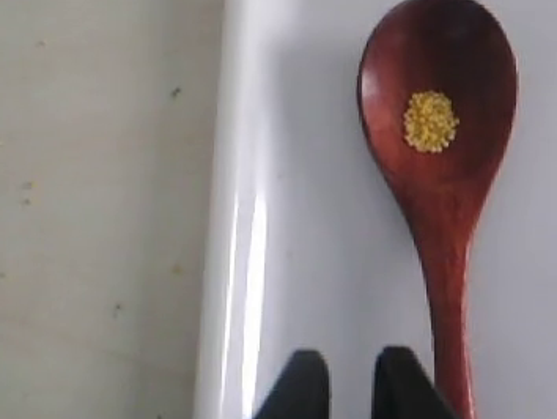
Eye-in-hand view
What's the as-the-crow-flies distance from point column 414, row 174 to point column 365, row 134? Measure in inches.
0.7
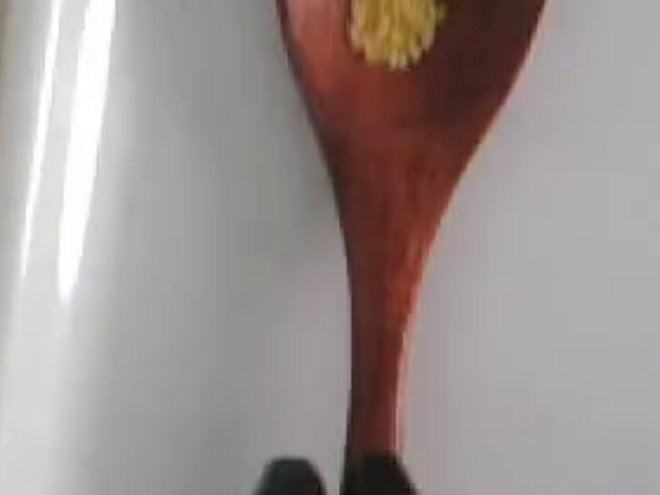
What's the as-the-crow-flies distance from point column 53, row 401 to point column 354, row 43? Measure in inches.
3.0
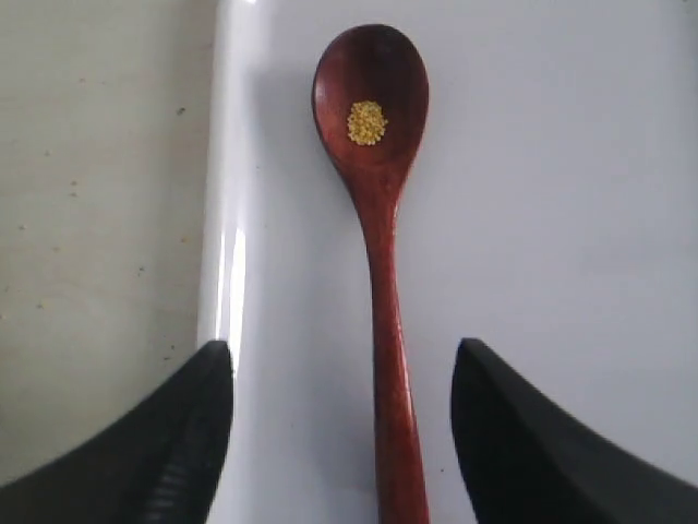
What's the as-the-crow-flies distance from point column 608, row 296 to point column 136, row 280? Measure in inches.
6.5
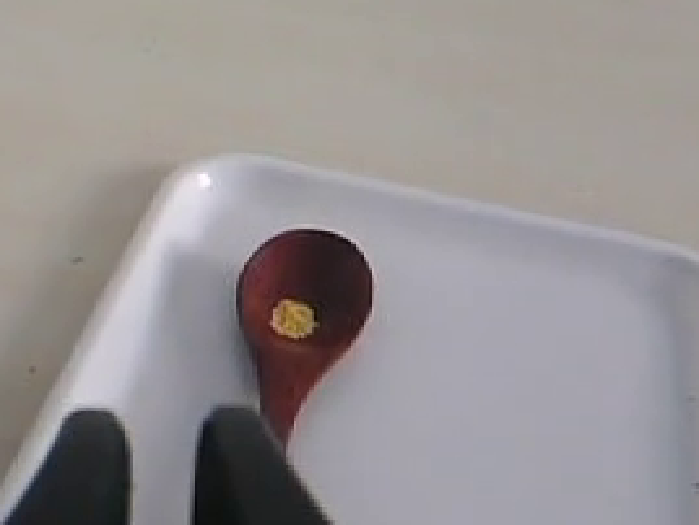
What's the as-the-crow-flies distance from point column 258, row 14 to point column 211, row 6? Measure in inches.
0.9
